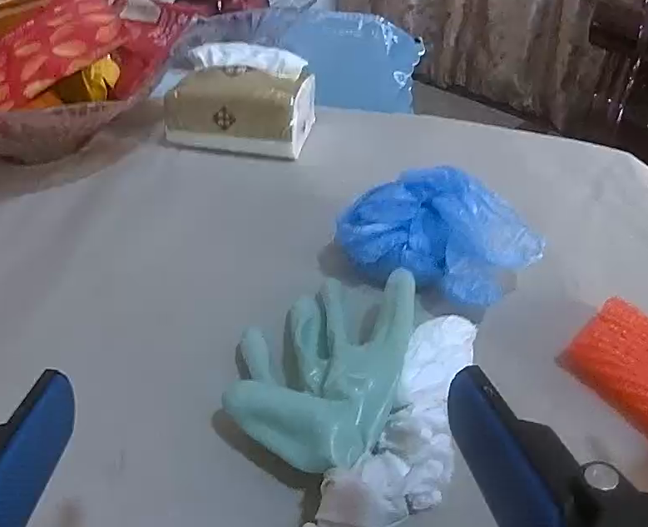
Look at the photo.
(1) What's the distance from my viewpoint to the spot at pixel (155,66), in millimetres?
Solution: roughly 409 mm
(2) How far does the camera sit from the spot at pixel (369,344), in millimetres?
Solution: roughly 224 mm
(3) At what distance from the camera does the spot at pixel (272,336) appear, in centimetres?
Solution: roughly 26.3 cm
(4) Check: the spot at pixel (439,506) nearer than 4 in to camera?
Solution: no
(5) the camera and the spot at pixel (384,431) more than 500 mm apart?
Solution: no
